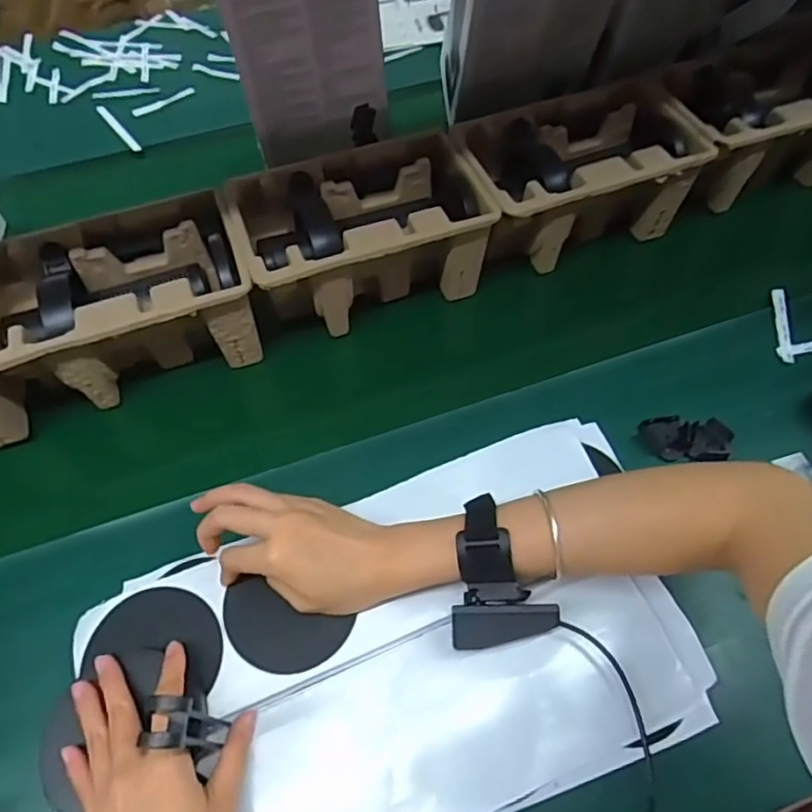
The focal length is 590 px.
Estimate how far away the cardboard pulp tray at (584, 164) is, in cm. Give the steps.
Opposite edges: (500, 218), (717, 150)
Real span ≈ 23.6 cm
Span in pixels = √((717 − 500)² + (218 − 150)²) = 227 px
Depth = focal length × real span ÷ span in pixels = 590 × 23.6 ÷ 227 = 61.3 cm
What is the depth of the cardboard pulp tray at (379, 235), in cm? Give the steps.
Opposite edges: (253, 284), (500, 209)
Real span ≈ 25.2 cm
Span in pixels = √((500 − 253)² + (284 − 209)²) = 258 px
Depth = focal length × real span ÷ span in pixels = 590 × 25.2 ÷ 258 = 57.6 cm
